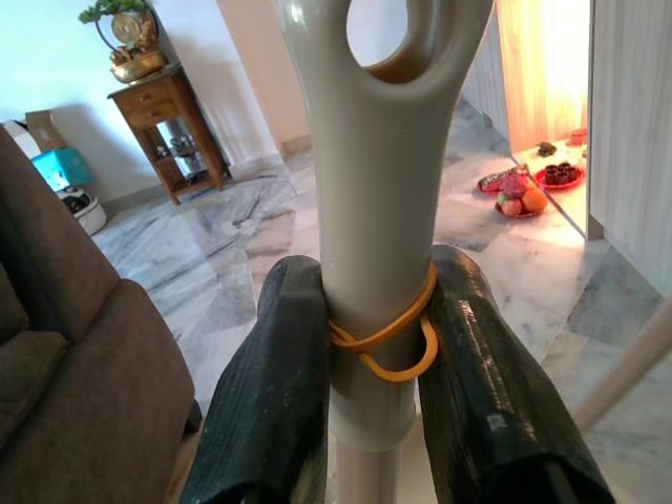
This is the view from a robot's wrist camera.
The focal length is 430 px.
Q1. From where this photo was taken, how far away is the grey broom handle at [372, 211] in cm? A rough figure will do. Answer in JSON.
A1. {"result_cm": 7}

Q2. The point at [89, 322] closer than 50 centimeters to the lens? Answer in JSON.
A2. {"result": false}

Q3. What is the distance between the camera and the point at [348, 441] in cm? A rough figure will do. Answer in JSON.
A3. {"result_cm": 11}

